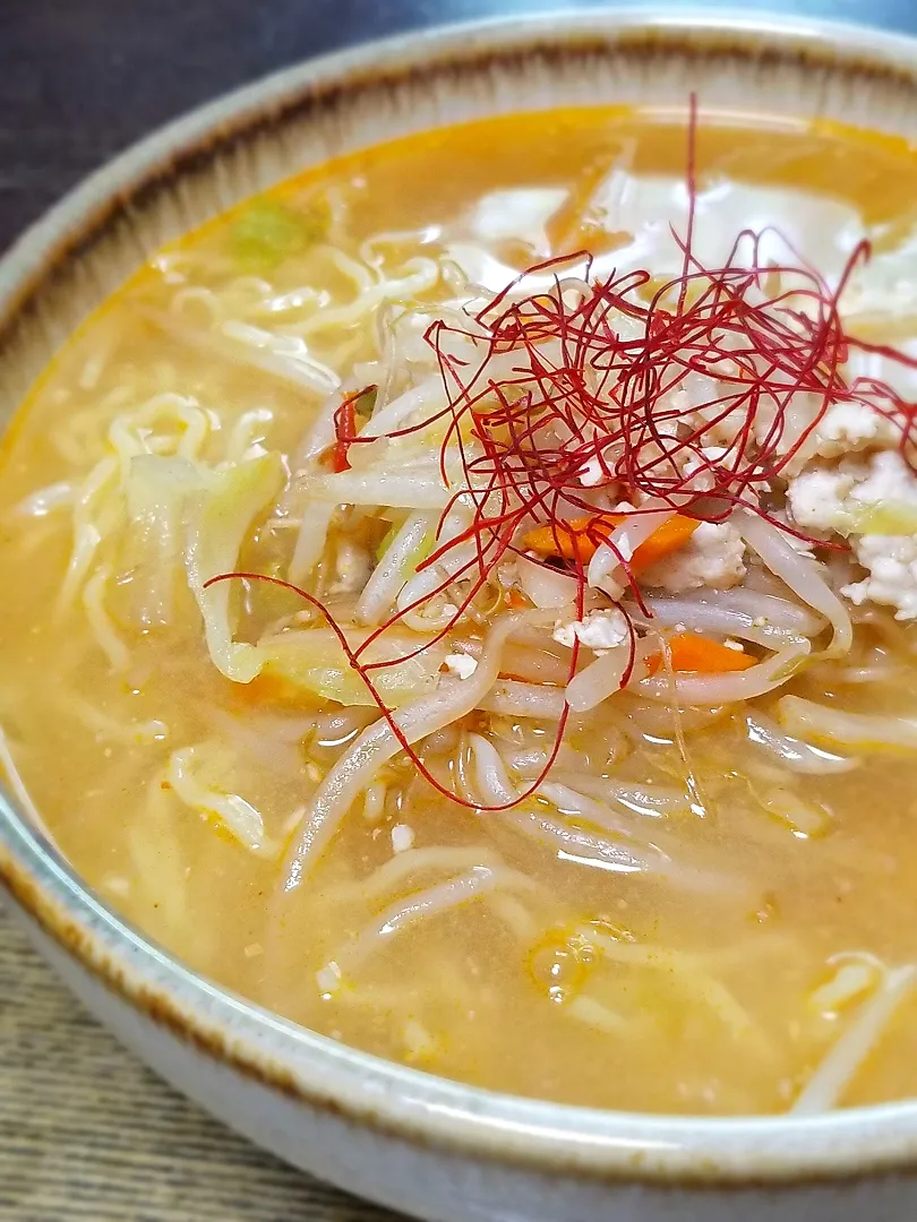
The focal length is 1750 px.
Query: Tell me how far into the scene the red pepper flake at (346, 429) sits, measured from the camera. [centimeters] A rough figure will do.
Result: 27
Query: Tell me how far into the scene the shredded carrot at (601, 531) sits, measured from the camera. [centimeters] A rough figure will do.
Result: 25
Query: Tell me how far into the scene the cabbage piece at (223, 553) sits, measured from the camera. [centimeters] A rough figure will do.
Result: 26
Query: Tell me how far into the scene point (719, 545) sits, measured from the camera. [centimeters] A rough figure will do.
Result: 25
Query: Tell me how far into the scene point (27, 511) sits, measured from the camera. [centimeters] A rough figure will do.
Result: 28
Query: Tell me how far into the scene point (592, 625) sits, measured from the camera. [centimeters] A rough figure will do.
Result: 24
